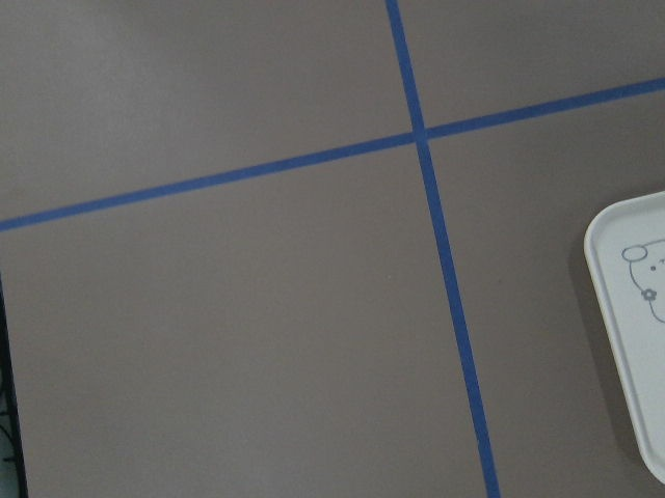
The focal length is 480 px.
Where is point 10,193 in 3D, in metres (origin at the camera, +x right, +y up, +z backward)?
(-0.299, 0.054, -0.447)

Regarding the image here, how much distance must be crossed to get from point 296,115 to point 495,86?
16.6 centimetres

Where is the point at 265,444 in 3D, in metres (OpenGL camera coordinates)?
(-0.056, -0.160, -0.401)

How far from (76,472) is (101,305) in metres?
0.148

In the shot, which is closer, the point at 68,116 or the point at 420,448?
the point at 420,448

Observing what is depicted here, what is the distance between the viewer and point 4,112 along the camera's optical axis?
0.453m

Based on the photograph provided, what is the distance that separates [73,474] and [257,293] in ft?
0.754

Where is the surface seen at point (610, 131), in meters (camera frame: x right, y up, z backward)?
(0.218, 0.095, -0.379)

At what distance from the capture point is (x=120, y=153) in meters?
0.435

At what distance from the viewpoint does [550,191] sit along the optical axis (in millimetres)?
382

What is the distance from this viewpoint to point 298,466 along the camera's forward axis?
1.301ft

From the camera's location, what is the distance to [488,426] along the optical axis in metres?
0.378

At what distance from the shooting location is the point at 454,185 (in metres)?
0.393

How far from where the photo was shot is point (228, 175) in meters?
0.419

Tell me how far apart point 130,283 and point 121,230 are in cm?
4.8

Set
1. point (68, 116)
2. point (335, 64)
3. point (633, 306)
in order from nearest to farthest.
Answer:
1. point (633, 306)
2. point (335, 64)
3. point (68, 116)

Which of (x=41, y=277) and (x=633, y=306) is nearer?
(x=633, y=306)

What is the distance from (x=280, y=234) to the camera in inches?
16.16

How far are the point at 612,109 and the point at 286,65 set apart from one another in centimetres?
26.8

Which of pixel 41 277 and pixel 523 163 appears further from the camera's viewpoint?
pixel 41 277

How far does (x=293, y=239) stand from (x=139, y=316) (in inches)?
6.00

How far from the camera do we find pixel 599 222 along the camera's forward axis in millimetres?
371

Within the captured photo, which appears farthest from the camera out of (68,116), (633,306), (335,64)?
(68,116)
